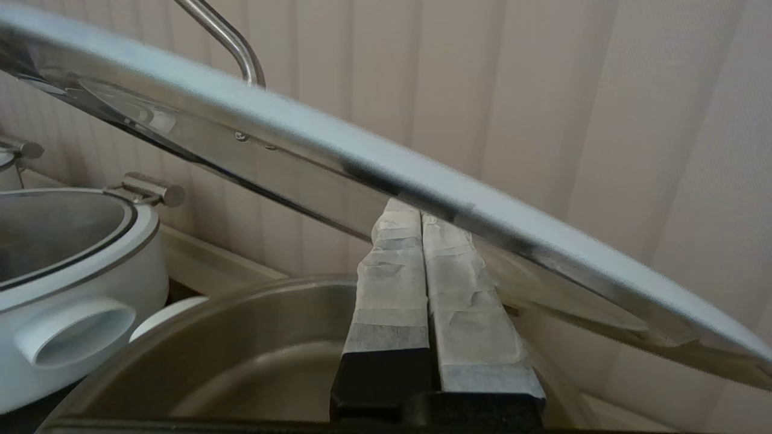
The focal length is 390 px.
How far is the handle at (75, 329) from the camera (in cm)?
35.0
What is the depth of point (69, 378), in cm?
36.4
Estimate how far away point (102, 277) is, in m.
0.379
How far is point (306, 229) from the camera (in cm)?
51.5
